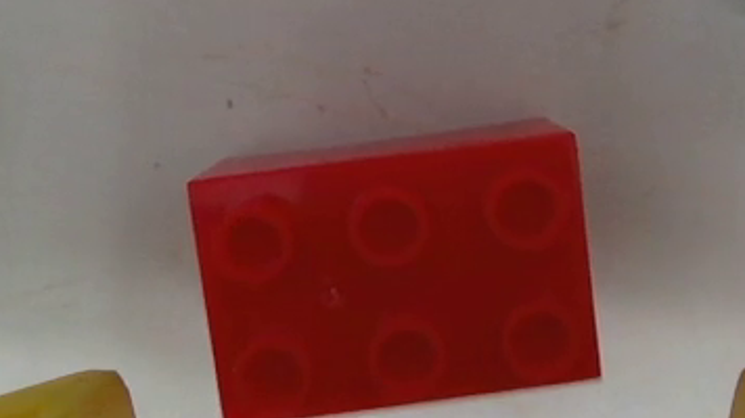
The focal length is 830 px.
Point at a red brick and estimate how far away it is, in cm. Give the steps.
Pixel: (396, 270)
Edge pixels: (203, 300), (586, 248)
Apparent size = sqrt((586 - 203)**2 + (300 - 248)**2) = 387 px
Actual size ~ 4.6 cm
Distance from the camera = focal length * actual size / apparent size = 830 * 4.6 / 387 = 9.9 cm
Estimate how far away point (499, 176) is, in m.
0.10
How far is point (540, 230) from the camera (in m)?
0.10
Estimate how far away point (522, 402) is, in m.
0.12
